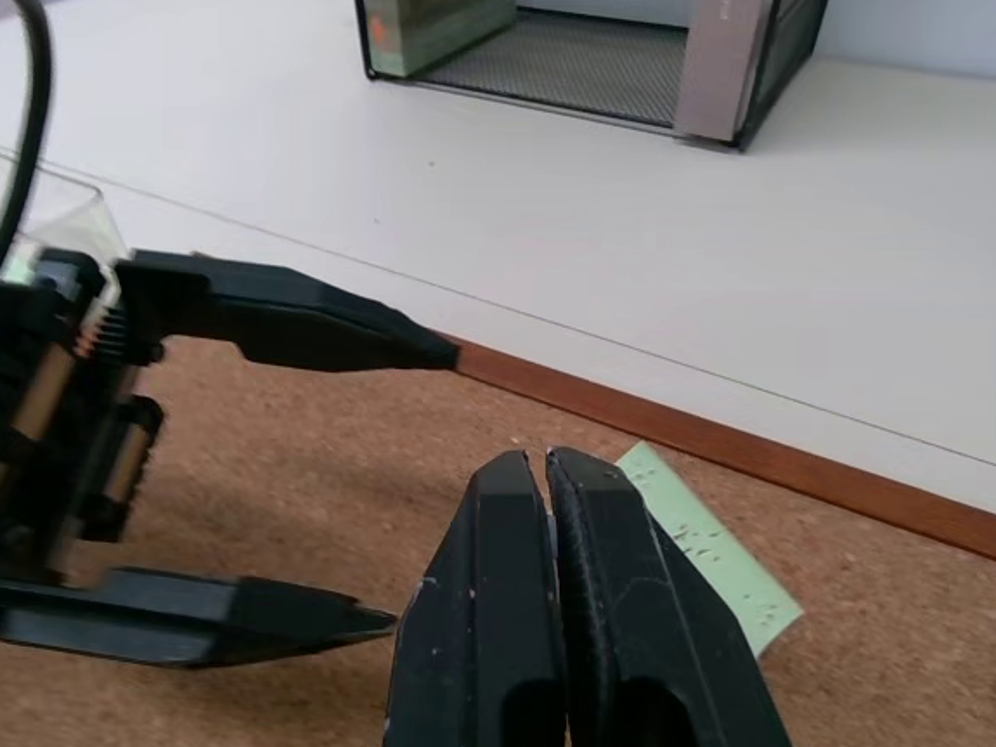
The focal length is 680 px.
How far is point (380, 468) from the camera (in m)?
0.242
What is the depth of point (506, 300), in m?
0.329
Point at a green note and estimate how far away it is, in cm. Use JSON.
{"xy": [711, 552], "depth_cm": 21.2}
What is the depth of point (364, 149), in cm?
45.4
